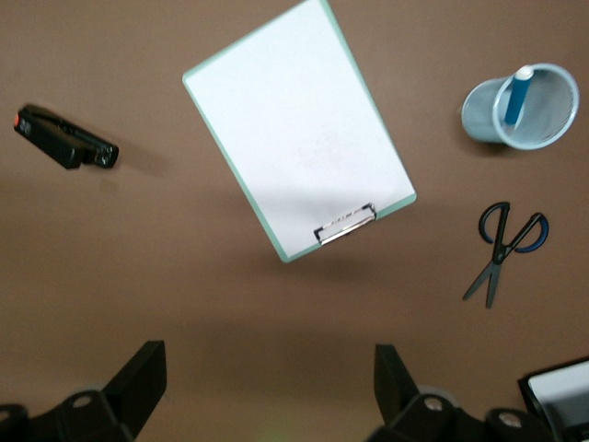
Prompt: Tell me whether the hand should shift up or down, as the wrist camera sees it, to point at the blue marker near [515, 96].
Response: up

Prompt: The blue marker near [515, 96]: still ahead of the fingertips after they advance 20 inches in the direction they face? Write 1 for yes and 0 for no.
Response: 0

Prompt: The blue marker near [515, 96] left of the gripper? Write 1 for yes and 0 for no.
Response: 0

